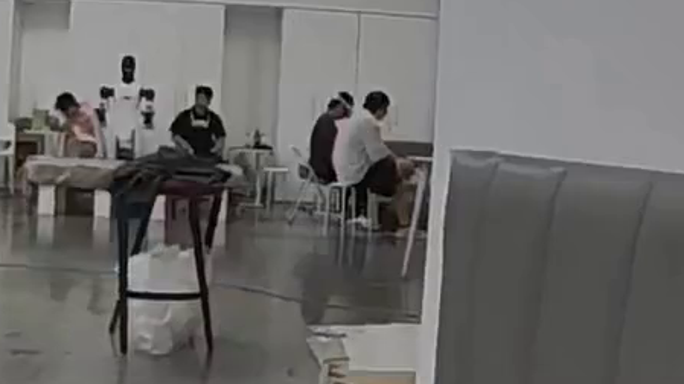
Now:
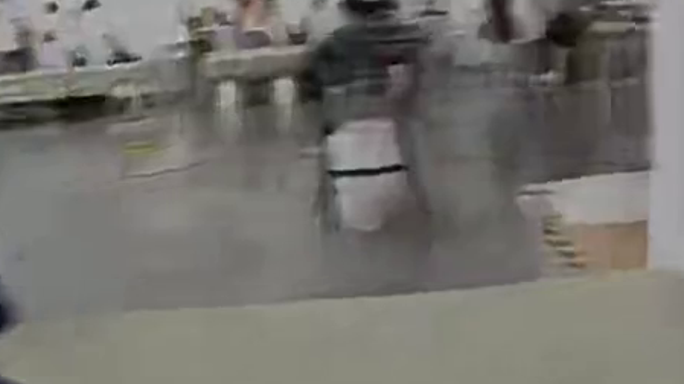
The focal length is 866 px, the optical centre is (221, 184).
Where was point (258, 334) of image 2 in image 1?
out of view
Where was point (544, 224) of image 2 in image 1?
[330, 366]
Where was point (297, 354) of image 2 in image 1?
out of view
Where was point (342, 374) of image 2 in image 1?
out of view
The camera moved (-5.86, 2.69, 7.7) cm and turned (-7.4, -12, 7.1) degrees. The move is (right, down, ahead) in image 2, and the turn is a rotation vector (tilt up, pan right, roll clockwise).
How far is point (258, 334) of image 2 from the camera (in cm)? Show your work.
In image 1: out of view, so can't triangulate
Estimated depth ≈ 98.5 cm
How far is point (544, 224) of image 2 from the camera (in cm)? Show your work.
In image 1: (330, 366)
Lens distortion: too large to triangulate
Estimated depth ≈ 299.6 cm
